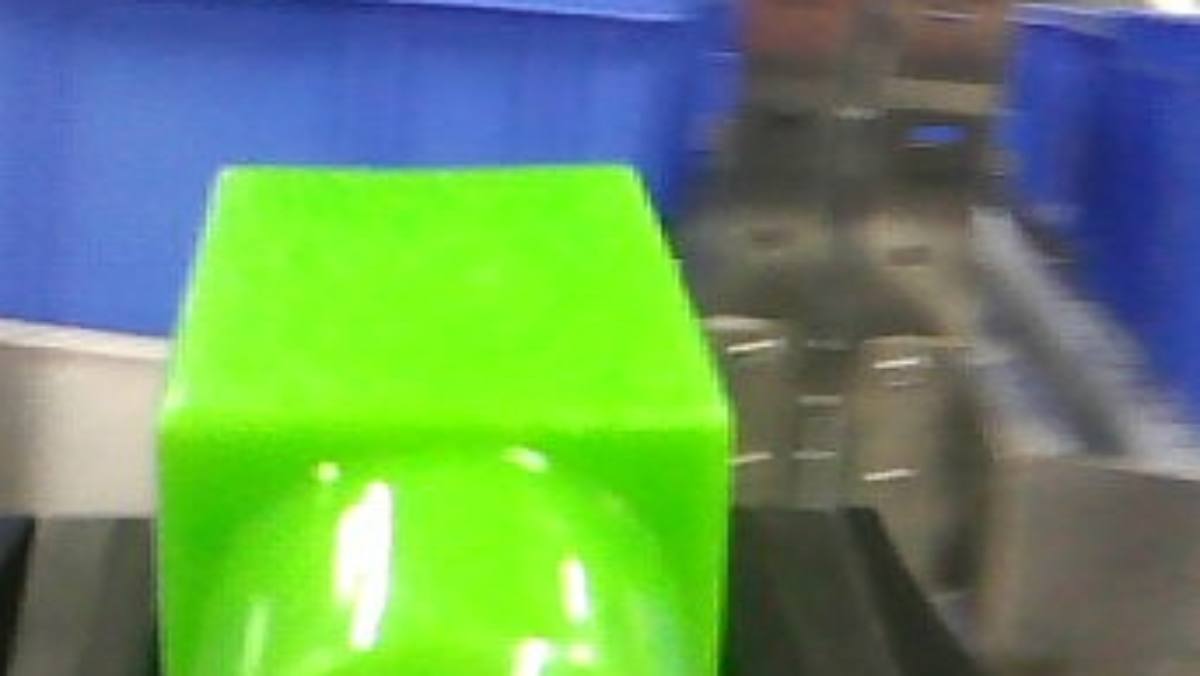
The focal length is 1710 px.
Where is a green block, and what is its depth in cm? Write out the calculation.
Location: (446, 387)
Endpoints: (159, 611), (726, 606)
Span in pixels = √((726 - 159)² + (611 - 606)²) = 567 px
Actual span ≈ 3.2 cm
Depth = focal length · actual span / span in pixels = 1710 · 3.2 / 567 = 9.7 cm
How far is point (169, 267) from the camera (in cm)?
64.8
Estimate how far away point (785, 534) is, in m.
0.112
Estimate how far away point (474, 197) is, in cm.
11.8
